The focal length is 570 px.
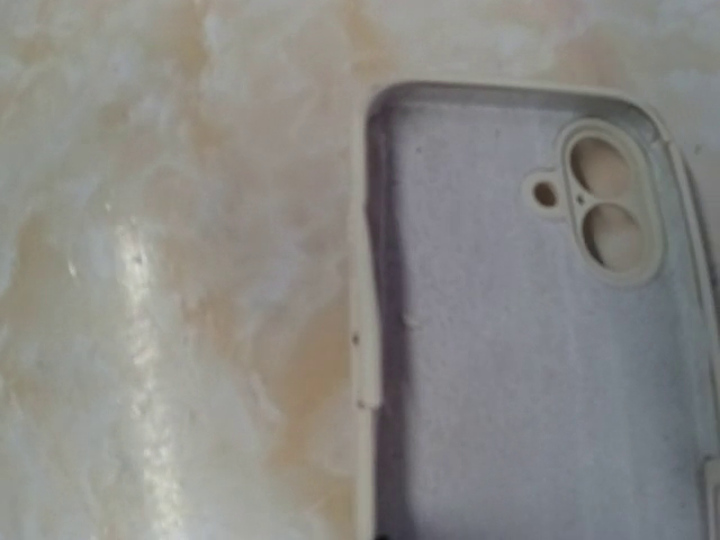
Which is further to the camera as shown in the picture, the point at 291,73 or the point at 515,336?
the point at 291,73

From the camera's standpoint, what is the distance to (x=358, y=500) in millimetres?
116

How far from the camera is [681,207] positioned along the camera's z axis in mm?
128

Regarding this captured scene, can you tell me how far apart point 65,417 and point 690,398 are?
14.8 centimetres

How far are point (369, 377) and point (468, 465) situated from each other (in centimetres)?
2.7

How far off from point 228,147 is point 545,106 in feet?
0.280

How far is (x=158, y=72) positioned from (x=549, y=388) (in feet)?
0.461

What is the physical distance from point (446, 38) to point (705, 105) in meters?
0.075

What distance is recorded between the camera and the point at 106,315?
140mm

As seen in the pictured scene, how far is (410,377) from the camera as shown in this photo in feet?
0.394

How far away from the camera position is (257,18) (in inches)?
6.55

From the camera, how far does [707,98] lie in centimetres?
14.0

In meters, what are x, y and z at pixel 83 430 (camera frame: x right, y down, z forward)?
(-0.067, 0.039, 0.131)

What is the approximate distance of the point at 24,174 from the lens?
0.159m

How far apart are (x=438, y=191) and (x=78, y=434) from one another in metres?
0.106

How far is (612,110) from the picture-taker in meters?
0.141

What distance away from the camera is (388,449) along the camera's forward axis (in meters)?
0.114

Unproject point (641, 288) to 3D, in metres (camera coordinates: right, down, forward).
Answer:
(0.066, 0.004, 0.124)

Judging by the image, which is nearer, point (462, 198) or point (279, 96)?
point (462, 198)

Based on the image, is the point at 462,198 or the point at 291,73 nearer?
the point at 462,198

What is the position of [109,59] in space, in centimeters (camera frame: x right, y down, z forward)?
(-7.8, -6.8, 16.9)
